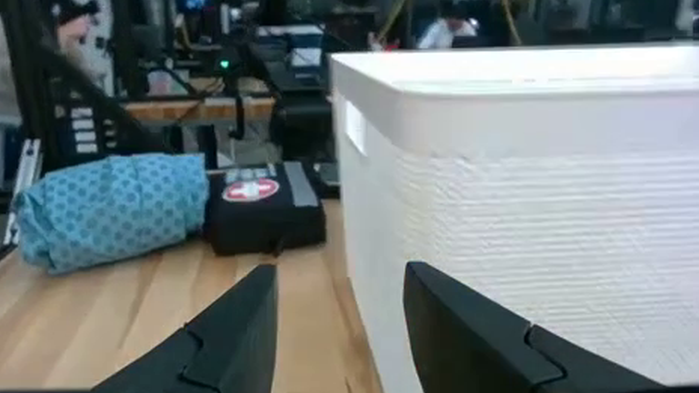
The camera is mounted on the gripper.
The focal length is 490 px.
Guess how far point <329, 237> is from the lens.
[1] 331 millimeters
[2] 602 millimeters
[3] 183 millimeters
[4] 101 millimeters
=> 2
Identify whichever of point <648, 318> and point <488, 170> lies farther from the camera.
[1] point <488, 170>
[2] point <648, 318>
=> 2
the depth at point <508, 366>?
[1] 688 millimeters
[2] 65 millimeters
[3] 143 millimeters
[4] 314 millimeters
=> 2
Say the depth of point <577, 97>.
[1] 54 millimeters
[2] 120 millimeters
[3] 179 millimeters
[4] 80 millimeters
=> 3
